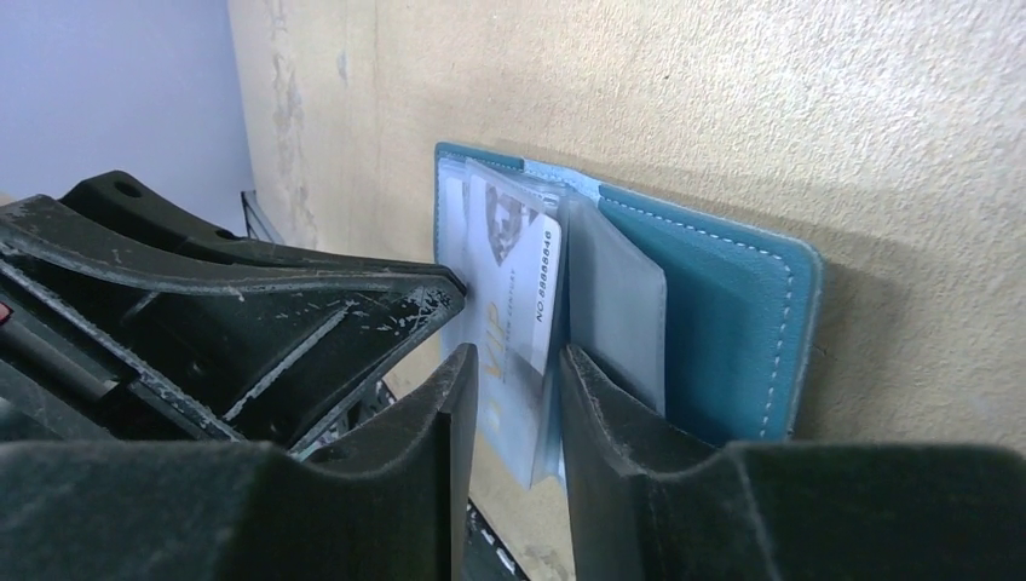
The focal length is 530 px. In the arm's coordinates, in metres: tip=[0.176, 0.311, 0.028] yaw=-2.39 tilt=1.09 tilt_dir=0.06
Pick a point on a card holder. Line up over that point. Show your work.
Card holder: pixel (742, 272)
Going straight down, the gripper lands at: (524, 351)
Error right in the image ≈ 0.061 m
Error up in the image ≈ 0.035 m
Image right, in the arm's axes = (cos(yaw), sin(yaw)) = (cos(-2.39), sin(-2.39)) = (-0.731, -0.683)
Image up, in the arm's axes = (-sin(yaw), cos(yaw)) = (0.683, -0.731)
Move = error right × image right + error up × image up = 0.061 × (-0.731, -0.683) + 0.035 × (0.683, -0.731) = (-0.021, -0.067) m
Target = tip + move = (0.176, 0.311) + (-0.021, -0.067) = (0.155, 0.244) m
Length of the move = √((-0.021)² + (-0.067)²) = 0.070 m
Already lined up (within 0.02 m)? 0.070 ≥ 0.02, so no
